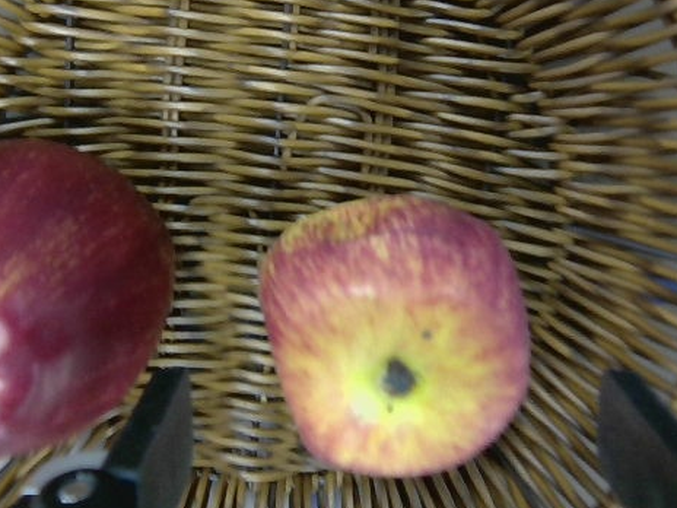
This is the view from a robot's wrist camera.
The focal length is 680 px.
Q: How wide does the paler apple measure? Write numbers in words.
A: Fifty-eight millimetres
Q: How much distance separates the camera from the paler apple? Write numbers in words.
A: One hundred forty-four millimetres
